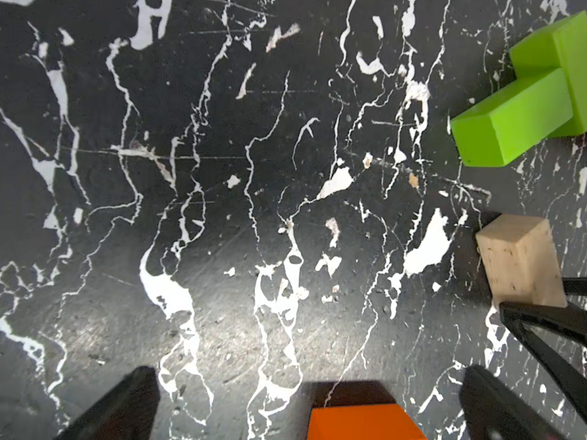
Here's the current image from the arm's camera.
I'd like the distance from the camera to the surface at (182, 322).
1: 0.07 meters 2: 0.16 meters
Answer:
2
I'd like the distance from the camera to the surface at (312, 247).
1: 0.17 meters 2: 0.37 meters 3: 0.04 meters 4: 0.08 meters
Answer:
1
I'd like the distance from the camera to the surface at (380, 230).
1: 0.38 meters 2: 0.18 meters 3: 1.70 meters 4: 0.80 meters
Answer:
2
I'd like the distance from the camera to the surface at (496, 420).
1: 0.08 meters 2: 0.12 meters 3: 0.05 meters
Answer:
1
